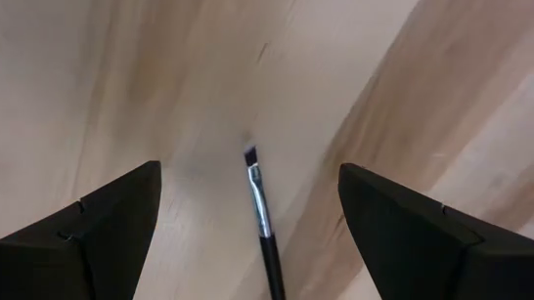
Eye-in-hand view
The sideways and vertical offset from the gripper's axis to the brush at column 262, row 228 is one centimetre to the right and two centimetres down.
